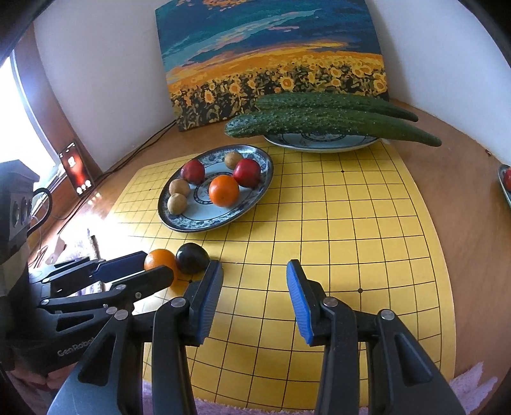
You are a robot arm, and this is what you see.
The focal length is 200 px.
Q: A rope from the camera is just long enough to reach the red apple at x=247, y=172. Would it reach the sunflower painting too?
A: no
Q: Which of the sunflower painting or the red apple sits with a smaller gap to the image's lower border?
A: the red apple
